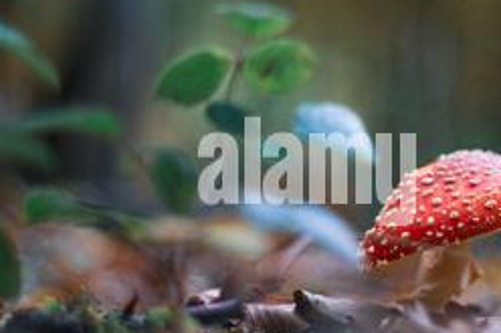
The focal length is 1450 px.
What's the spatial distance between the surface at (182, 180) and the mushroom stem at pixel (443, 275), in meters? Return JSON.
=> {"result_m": 0.118}
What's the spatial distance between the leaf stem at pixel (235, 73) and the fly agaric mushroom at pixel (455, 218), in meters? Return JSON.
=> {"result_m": 0.115}
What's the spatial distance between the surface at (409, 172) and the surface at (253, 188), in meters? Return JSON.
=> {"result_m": 0.070}
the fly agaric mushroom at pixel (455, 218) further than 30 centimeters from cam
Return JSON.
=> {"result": true}
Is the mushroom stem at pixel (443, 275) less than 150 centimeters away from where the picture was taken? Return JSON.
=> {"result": true}
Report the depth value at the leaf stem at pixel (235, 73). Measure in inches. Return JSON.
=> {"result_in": 24.9}
